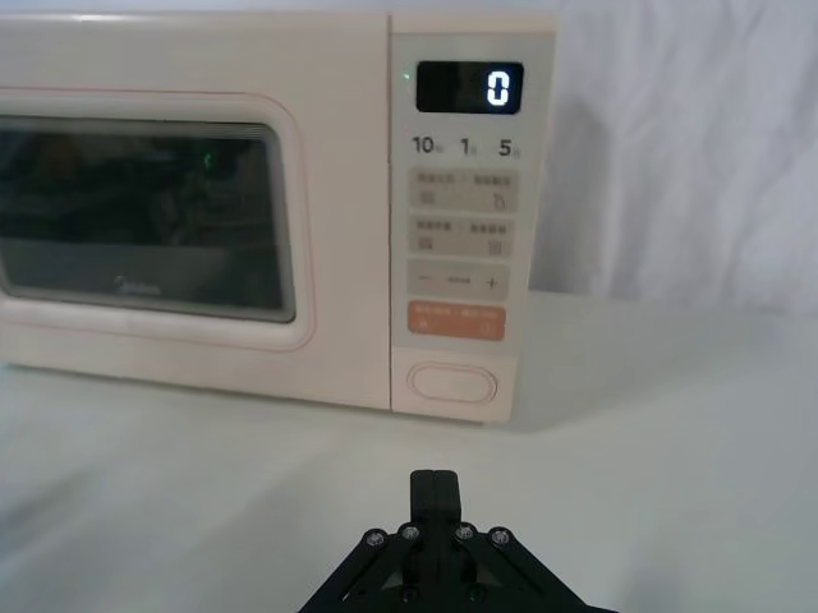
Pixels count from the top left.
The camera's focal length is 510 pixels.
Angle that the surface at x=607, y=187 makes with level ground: 90 degrees
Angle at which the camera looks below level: 27 degrees
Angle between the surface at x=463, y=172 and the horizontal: 89 degrees
